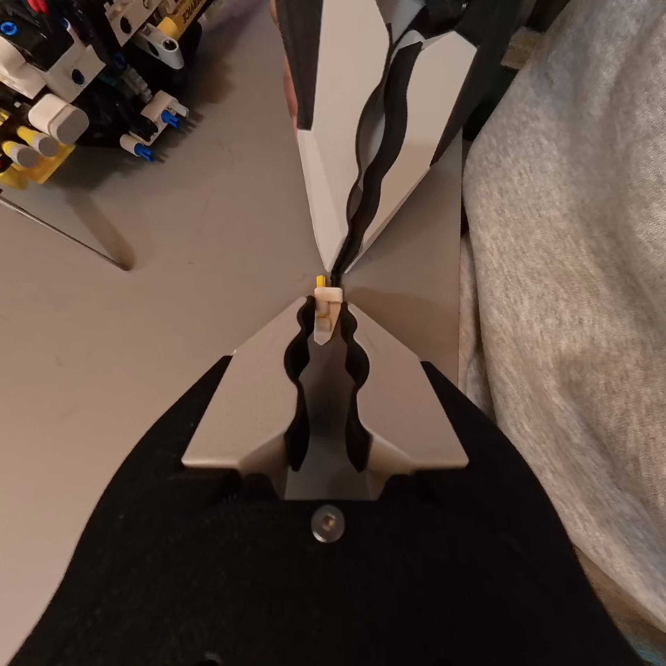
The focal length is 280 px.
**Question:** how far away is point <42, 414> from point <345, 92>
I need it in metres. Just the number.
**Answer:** 0.18

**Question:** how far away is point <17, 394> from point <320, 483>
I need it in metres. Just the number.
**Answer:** 0.14

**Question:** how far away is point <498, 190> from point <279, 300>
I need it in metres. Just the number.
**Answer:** 0.14

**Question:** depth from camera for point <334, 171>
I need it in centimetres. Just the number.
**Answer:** 11

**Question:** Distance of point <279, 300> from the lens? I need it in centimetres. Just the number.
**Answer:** 15

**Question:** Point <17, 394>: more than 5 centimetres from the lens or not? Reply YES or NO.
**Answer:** YES

